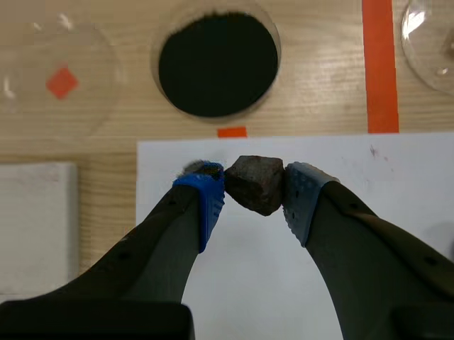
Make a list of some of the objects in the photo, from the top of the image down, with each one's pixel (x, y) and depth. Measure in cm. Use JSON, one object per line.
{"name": "clear glass dish", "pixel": [428, 25], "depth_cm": 18.6}
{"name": "red tape strip", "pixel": [378, 32], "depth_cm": 18.9}
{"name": "bowl of black powder", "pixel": [210, 58], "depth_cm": 19.4}
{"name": "clear glass dish", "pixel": [59, 75], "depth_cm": 20.6}
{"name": "red tape strip", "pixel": [63, 81], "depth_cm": 20.5}
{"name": "red tape strip", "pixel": [239, 132], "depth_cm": 19.1}
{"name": "white paper sheet", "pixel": [253, 279], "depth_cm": 18.4}

